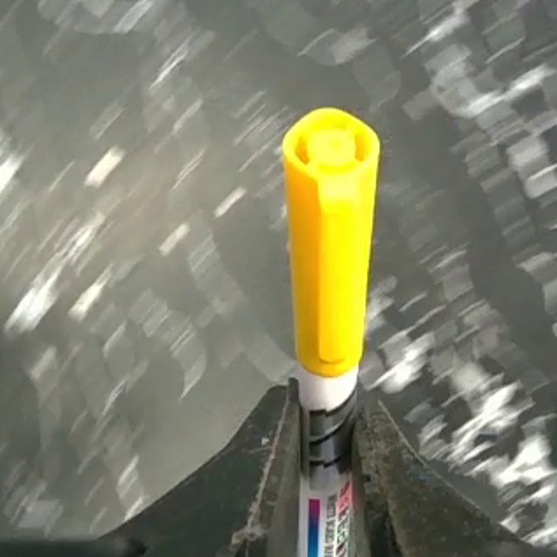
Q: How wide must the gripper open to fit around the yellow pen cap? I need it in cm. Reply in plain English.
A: I'd estimate 1.1 centimeters.
